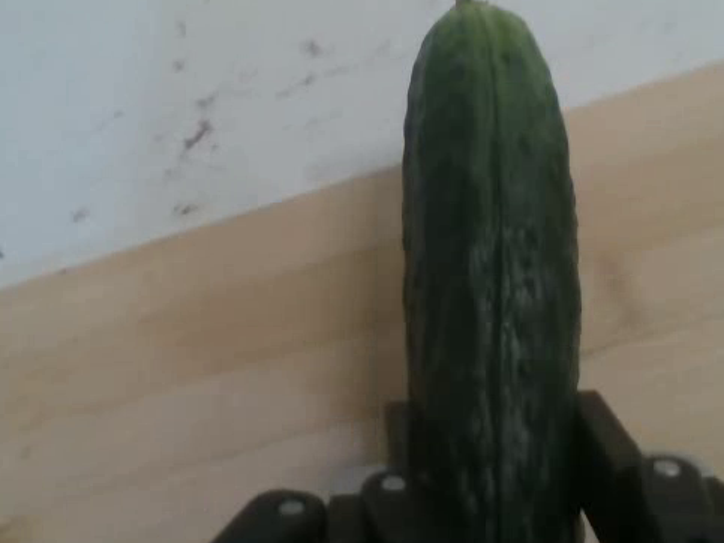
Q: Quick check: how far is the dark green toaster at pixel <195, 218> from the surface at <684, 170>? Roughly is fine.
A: I can't find the dark green toaster in this picture.
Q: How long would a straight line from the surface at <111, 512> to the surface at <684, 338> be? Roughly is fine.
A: about 17 centimeters
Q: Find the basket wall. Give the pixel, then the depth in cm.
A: I can't spot any basket wall.
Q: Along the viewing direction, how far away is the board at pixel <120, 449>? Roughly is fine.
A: about 26 centimeters
